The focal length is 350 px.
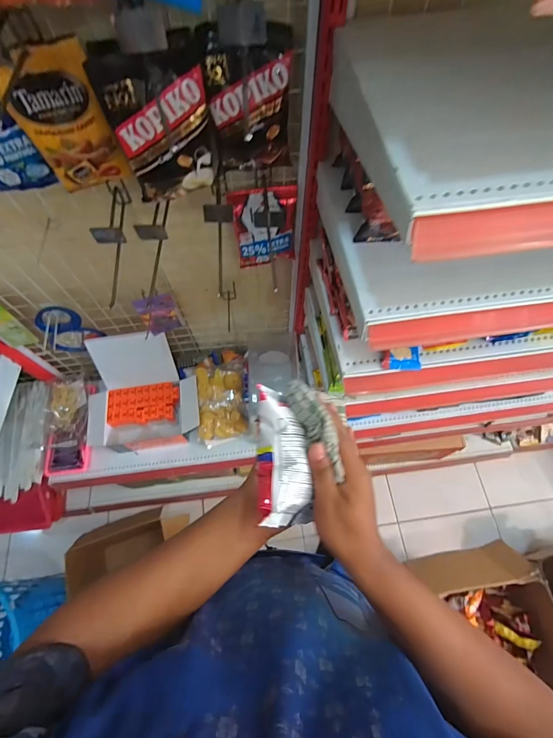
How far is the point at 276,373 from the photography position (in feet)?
3.901

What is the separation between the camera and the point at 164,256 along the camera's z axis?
0.869m

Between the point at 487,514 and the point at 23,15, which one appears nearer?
the point at 23,15

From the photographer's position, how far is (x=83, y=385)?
1.173 meters

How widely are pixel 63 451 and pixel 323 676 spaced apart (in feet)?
3.545

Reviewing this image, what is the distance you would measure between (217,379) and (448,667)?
3.033 ft

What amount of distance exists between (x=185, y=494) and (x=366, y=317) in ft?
4.294

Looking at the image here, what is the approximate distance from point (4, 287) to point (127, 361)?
14.78 inches

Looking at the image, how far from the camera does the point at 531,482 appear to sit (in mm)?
1484

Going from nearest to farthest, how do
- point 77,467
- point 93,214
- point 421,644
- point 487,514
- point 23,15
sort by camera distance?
point 421,644, point 23,15, point 93,214, point 77,467, point 487,514

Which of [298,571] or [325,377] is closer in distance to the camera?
[298,571]

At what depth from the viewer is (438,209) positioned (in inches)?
12.25

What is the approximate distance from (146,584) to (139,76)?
1.943 feet

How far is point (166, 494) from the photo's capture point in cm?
149.6

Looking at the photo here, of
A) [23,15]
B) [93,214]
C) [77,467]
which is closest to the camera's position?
[23,15]

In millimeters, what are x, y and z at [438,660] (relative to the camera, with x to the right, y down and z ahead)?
(148, 267, 324)

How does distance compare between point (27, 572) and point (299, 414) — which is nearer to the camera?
point (299, 414)

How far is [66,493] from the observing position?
1.359 m

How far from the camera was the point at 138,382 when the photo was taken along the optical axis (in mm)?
1180

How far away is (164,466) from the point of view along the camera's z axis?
1.193m

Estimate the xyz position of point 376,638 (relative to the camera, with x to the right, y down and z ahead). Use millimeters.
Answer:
(107, 288, 379)

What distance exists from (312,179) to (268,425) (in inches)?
19.70

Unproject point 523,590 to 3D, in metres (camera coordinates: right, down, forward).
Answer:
(0.636, 0.570, 0.912)
